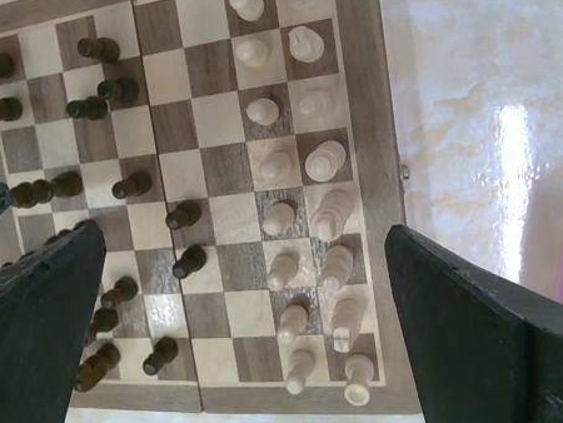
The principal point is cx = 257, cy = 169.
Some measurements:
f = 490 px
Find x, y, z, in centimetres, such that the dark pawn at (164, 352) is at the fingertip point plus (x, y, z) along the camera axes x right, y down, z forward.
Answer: -5.6, 9.8, 16.6
